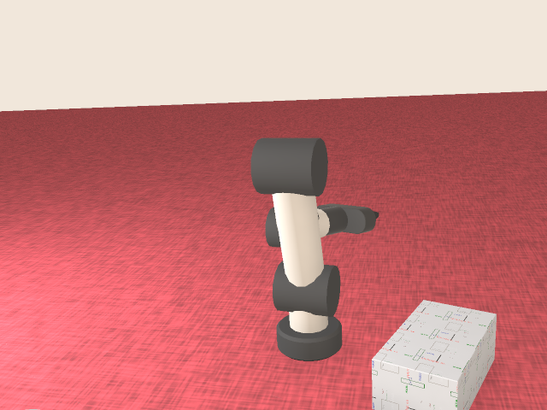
What depth does the camera see point (225, 338) at? A rough figure will do. Reply in plain English. The camera is 3 feet from point (225, 338).
What depth does the camera see point (439, 134) at? A rough figure will do. Reply in plain English. The camera is 9 feet from point (439, 134).
What depth does the camera see the box at (434, 360) at? A rough figure will do. Reply in plain English. The camera is 2 feet from the box at (434, 360).
